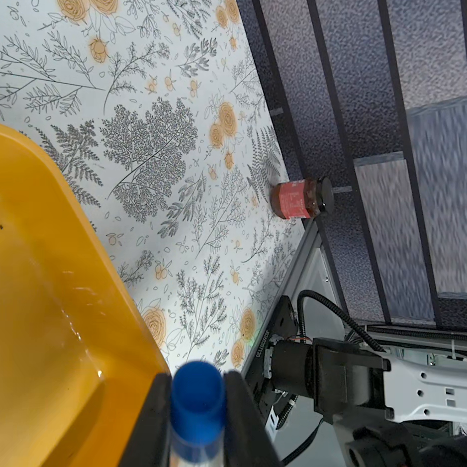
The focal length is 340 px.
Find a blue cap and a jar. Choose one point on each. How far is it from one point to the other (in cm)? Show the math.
Blue cap: at (196, 385), depth ~ 8.3 cm
Jar: at (302, 199), depth ~ 50.4 cm
Gap in the image plane ~ 16.8 cm
Depth gap = 50.4 - 8.3 = 42.1 cm
Total distance = sqrt(gap in the image plane**2 + depth gap**2) = sqrt(16.8**2 + 42.1**2) = 45.3 cm
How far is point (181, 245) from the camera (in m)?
0.366
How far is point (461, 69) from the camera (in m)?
0.470
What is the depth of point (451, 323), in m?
0.656
